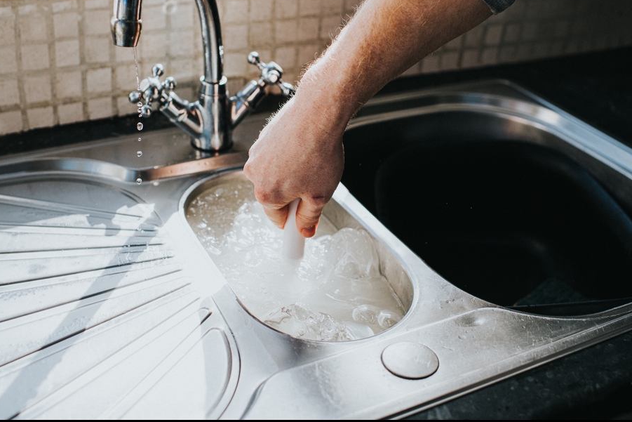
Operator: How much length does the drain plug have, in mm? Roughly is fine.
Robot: 46 millimetres.
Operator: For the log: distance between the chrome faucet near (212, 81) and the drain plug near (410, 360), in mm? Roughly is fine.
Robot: 382 millimetres.
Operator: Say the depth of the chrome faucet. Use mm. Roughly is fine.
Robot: 1012 millimetres.
